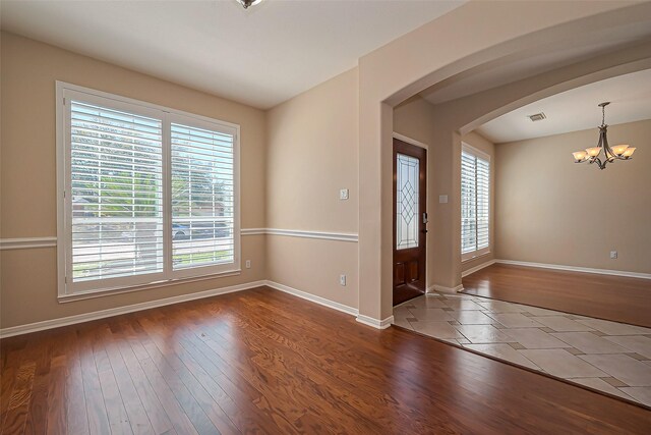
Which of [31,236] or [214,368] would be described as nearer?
[214,368]

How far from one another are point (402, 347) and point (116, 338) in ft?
9.00

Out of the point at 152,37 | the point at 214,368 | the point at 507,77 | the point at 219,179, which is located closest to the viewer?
the point at 214,368

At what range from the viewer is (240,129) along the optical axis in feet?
14.2

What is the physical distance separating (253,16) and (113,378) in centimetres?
315

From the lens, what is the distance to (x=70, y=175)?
9.53 ft

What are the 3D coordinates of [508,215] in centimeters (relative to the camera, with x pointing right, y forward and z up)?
(447, 663, 5)

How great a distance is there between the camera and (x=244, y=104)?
4.36 m

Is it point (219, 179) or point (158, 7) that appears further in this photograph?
point (219, 179)

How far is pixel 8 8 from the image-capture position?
2314mm

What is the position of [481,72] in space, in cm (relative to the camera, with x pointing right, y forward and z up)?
(182, 316, 169)

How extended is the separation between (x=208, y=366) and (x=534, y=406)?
7.62ft

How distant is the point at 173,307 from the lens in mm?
3529

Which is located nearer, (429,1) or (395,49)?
(429,1)

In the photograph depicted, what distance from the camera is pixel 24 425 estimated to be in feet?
5.14

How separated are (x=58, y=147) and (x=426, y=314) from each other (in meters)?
4.49

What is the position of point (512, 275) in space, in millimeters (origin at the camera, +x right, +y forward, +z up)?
(3677, 5336, -1142)

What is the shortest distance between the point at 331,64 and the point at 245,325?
3153 millimetres

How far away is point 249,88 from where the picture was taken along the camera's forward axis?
3803 millimetres

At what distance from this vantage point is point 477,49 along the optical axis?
2.19m

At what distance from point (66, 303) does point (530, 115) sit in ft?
23.5

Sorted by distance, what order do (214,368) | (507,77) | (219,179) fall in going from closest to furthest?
(214,368) → (507,77) → (219,179)

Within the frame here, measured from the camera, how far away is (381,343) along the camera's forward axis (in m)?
2.57
